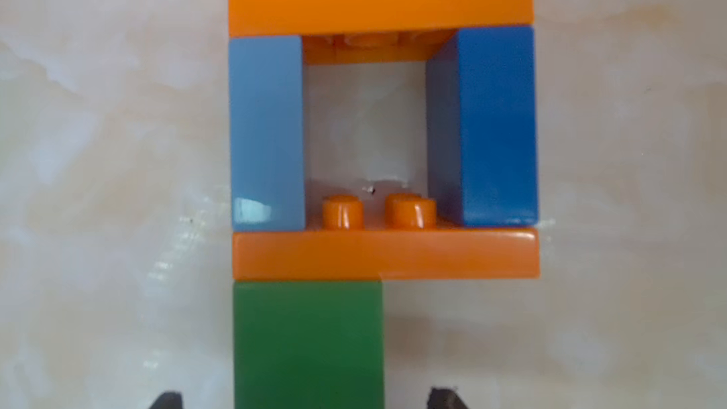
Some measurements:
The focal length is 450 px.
Q: What does the light blue brick at (268, 158) measure across (millimetres)? No need to be exact.
A: Approximately 16 millimetres.
Q: Tell me the distance from the camera to the green brick at (308, 329). Answer in millimetres. No need to be exact.
A: Roughly 94 millimetres from the viewpoint.
Q: Please tell me the depth of the light blue brick at (268, 158) as seen from the camera. Answer in millimetres. No need to be exact.
A: About 96 millimetres from the camera.
